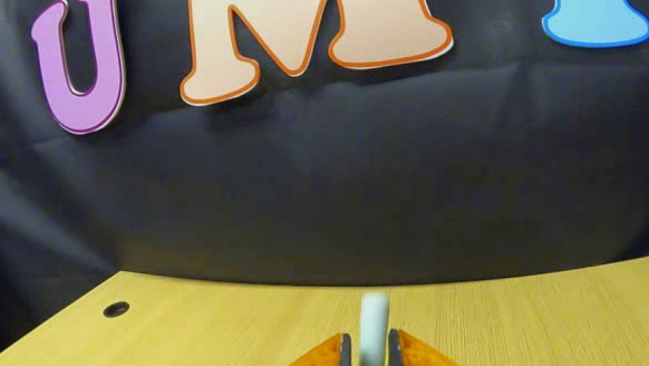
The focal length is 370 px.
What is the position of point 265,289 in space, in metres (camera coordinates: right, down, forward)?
(-0.099, 0.196, 0.558)

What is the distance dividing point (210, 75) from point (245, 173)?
6.65 inches

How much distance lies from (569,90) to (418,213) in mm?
272

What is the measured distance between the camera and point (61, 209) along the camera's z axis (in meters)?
0.57

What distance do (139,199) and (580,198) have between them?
663 millimetres

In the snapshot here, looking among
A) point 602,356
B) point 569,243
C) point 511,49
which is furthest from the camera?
point 569,243

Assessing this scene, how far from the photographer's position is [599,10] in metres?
0.30

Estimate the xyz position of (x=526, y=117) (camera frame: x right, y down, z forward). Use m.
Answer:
(0.246, -0.093, 0.383)

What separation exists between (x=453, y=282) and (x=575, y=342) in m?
0.22

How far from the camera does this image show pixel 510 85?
1.234 ft

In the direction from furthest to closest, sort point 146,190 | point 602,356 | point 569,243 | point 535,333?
1. point 146,190
2. point 569,243
3. point 535,333
4. point 602,356

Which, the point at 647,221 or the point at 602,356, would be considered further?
the point at 647,221

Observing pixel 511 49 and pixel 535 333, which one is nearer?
pixel 535 333

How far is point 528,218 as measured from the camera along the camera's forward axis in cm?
42.3

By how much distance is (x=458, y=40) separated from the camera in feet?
1.24

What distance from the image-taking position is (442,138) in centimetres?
42.2

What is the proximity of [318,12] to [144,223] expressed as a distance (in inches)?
17.90

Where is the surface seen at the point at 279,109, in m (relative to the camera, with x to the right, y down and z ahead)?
(-0.061, -0.110, 0.465)

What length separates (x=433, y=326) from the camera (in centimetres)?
39.2

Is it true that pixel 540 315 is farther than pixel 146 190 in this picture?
No

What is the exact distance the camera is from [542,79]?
361 mm

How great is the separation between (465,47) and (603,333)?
418 millimetres

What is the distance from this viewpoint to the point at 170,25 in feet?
1.49
